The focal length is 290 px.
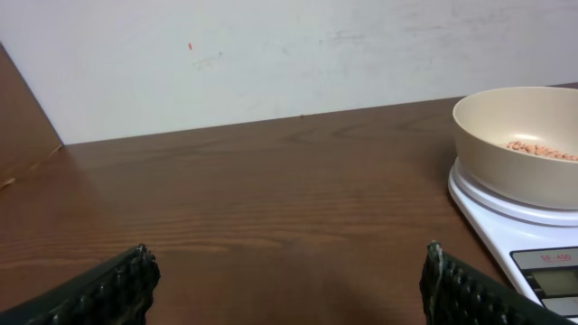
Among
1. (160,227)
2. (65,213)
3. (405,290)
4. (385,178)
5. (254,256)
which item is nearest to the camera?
(405,290)

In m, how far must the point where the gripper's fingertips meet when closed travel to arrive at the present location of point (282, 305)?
0.181

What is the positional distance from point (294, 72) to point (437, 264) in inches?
19.82

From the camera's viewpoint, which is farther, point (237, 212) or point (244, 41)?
point (244, 41)

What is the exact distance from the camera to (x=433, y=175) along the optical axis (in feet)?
1.245

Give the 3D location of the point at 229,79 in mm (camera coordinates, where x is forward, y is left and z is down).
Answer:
(552, 113, -157)

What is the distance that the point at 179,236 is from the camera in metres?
0.345

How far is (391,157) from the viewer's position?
1.408ft

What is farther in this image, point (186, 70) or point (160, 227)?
point (186, 70)

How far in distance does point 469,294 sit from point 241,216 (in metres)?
0.306

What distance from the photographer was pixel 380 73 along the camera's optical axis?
0.563 meters

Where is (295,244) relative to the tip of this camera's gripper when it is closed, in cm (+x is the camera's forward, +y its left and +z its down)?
(21.4, -0.7, 5.2)

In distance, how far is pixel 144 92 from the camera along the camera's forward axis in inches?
21.84

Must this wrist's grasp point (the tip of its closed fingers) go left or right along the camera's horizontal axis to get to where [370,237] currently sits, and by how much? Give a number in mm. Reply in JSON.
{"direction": "right", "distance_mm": 84}

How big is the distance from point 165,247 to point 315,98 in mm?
386

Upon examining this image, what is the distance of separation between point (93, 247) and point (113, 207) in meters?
0.078

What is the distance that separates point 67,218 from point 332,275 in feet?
1.229

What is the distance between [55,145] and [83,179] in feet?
0.603

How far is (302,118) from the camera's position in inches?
23.15

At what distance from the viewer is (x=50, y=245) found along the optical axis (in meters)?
0.360

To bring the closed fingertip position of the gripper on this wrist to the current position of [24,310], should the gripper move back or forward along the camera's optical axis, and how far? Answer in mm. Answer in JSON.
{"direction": "back", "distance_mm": 38}

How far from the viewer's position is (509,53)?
1.847ft

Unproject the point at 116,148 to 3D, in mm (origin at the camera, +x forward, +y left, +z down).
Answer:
(578, 343, -29)

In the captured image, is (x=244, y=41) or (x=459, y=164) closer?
(x=459, y=164)

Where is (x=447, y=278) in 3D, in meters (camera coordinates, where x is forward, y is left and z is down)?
(0.086, -0.047, 0.034)

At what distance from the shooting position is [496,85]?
1.947 ft

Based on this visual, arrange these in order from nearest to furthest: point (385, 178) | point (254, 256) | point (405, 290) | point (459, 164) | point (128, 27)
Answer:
point (405, 290), point (254, 256), point (459, 164), point (385, 178), point (128, 27)
